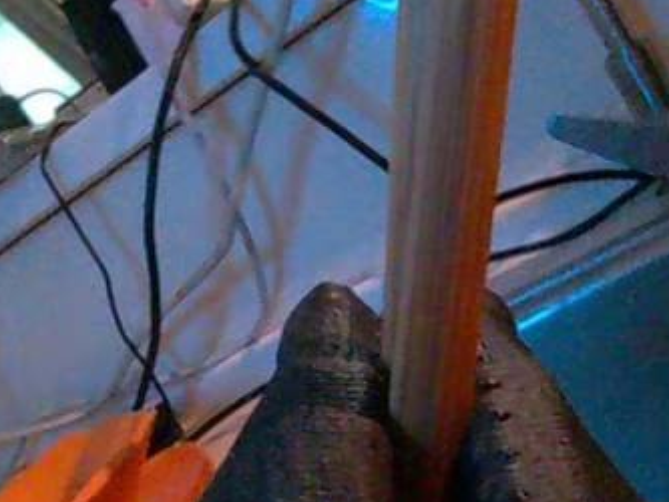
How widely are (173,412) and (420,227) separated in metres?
0.566

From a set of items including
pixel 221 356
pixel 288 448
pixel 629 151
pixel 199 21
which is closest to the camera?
pixel 288 448

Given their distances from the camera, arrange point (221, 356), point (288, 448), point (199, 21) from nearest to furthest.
point (288, 448) < point (199, 21) < point (221, 356)

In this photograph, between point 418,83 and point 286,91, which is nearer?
point 418,83

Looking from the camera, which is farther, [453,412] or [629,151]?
[629,151]

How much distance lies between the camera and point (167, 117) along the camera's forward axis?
527 mm

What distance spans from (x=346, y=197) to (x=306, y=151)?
0.041 m

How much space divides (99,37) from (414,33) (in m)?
0.578

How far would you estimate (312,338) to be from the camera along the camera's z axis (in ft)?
0.258

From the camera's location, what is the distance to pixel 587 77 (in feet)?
1.549

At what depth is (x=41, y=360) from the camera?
2.095ft

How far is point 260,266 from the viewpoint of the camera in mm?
570

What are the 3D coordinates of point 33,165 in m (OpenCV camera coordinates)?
(-0.210, -0.059, 0.560)

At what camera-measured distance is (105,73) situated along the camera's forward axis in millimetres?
603

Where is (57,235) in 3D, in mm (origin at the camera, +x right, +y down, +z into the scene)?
(-205, -11, 594)

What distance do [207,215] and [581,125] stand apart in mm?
270

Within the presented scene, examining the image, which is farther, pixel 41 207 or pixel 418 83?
pixel 41 207

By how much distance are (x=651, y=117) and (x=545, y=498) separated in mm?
382

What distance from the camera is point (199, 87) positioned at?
517mm

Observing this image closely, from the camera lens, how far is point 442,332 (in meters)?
0.068

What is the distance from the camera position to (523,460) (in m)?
0.065

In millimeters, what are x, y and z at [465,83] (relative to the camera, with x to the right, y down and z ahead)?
(11, -14, 66)

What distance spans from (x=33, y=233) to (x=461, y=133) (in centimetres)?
58.2
